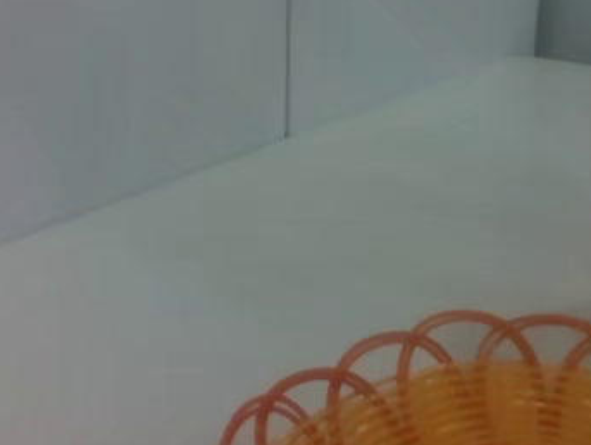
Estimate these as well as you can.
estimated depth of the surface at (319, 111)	691mm
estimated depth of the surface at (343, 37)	688mm
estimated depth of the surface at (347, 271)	501mm
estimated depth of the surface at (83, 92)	526mm
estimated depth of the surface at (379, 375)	416mm
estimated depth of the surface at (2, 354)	429mm
